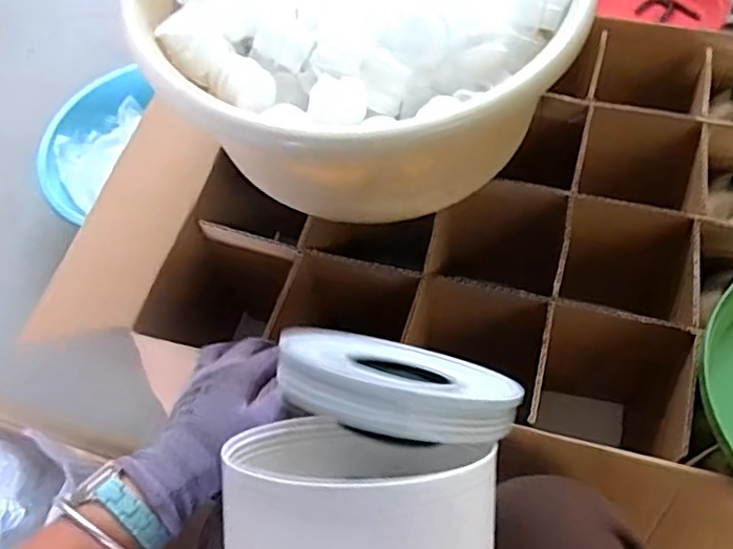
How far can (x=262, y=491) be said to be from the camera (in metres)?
0.27

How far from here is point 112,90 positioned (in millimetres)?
1114

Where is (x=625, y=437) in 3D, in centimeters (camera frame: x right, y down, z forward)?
(26.4, 16.5, 60.7)

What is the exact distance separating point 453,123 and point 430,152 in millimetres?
27

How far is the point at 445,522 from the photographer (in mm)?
255

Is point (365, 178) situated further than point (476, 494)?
Yes

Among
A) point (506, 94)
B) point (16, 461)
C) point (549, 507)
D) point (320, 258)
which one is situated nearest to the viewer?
point (549, 507)

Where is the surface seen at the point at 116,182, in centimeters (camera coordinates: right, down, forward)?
(-27.2, -10.0, 74.4)

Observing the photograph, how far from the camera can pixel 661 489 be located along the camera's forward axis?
441 millimetres

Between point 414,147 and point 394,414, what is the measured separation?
207 mm

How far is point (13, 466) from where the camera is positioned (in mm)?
636

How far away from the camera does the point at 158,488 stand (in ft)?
1.21

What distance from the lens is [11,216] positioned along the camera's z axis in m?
1.35

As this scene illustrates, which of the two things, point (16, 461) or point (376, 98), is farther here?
point (16, 461)

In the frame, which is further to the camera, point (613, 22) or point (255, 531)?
point (613, 22)

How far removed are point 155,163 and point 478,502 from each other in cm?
53.6

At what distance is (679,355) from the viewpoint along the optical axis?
0.49m

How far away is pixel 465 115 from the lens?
1.445ft

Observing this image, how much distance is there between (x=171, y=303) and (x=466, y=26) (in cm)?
35.4

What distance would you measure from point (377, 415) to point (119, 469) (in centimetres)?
16.8

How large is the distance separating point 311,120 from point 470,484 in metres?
0.33

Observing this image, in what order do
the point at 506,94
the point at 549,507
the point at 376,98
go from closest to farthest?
the point at 549,507
the point at 506,94
the point at 376,98

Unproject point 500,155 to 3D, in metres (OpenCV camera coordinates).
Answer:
(0.121, -0.103, 0.556)
